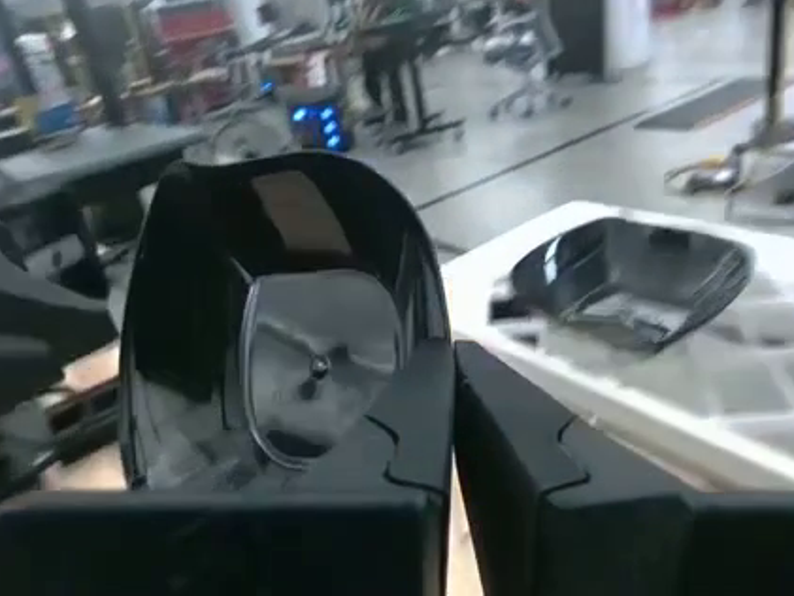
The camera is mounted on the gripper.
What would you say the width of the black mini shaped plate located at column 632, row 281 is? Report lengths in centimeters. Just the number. 7.9
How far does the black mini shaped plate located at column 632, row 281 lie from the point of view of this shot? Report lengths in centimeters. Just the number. 26.0
